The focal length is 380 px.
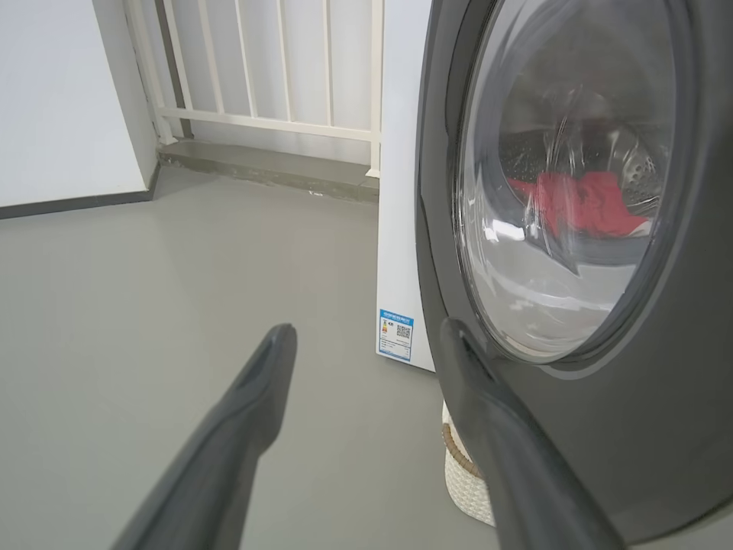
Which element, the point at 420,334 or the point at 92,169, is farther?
the point at 92,169

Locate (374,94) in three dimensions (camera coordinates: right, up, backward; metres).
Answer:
(0.026, 0.580, -1.187)

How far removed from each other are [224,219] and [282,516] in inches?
38.73

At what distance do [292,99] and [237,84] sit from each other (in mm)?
228

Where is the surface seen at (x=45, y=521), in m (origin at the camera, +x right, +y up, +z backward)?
(-0.424, -0.325, -0.489)

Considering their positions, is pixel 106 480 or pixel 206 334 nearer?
pixel 106 480

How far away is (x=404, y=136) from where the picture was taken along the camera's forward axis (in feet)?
1.595

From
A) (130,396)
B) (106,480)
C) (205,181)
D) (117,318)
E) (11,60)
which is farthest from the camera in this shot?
(205,181)

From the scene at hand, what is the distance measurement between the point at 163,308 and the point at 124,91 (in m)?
0.884

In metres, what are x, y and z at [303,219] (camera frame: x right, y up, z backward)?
(-0.214, 0.188, -1.286)

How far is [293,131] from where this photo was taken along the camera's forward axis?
1366mm

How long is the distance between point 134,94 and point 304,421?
135.7 cm

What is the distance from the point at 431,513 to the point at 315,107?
1237 mm

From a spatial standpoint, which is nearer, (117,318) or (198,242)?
(117,318)

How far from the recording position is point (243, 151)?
1.576 meters

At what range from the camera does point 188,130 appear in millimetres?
1627

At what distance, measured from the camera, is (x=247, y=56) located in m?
1.282

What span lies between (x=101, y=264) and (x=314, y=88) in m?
0.853

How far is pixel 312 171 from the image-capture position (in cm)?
140.8

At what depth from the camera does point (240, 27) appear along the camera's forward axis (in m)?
1.231

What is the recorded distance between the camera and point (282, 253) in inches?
42.68

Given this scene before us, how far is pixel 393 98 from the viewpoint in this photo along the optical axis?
47.1 cm

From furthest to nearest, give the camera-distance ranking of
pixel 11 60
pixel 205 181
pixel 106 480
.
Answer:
pixel 205 181 → pixel 11 60 → pixel 106 480
